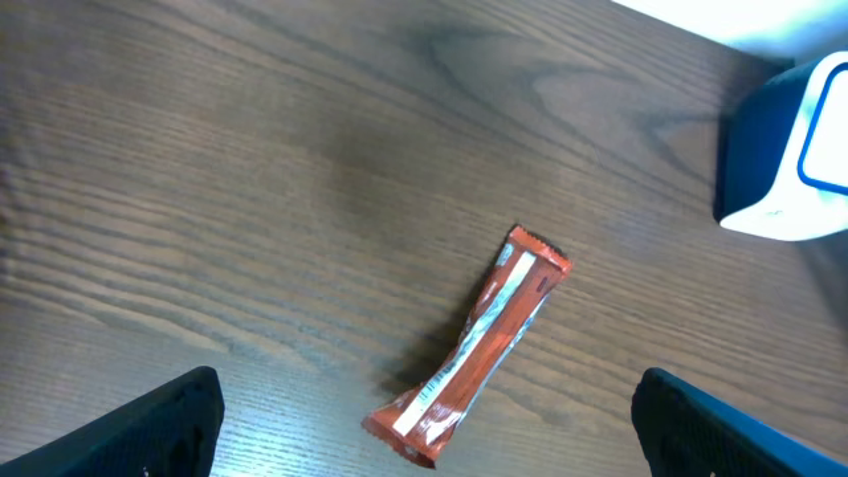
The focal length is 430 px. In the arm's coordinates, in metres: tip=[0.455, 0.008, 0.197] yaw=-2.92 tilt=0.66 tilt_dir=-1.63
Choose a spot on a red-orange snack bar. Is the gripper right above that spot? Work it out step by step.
Red-orange snack bar: at (414, 423)
Going straight down, the gripper lands at: (362, 337)
Offset right in the picture ≈ 0.030 m
Offset up in the picture ≈ -0.048 m
Picture right, in the arm's axes = (cos(yaw), sin(yaw)) = (cos(-2.92), sin(-2.92)) = (-0.976, -0.220)
Picture up, in the arm's axes = (-sin(yaw), cos(yaw)) = (0.220, -0.976)
Move = offset right · picture right + offset up · picture up = 0.030 · (-0.976, -0.220) + (-0.048) · (0.220, -0.976) = (-0.040, 0.040) m
New position = tip + move = (0.455, 0.008) + (-0.040, 0.040) = (0.415, 0.048) m
Distance to move = √((-0.040)² + 0.040²) = 0.057 m
Lined up (within 0.02 m)? 0.057 ≥ 0.02, so no
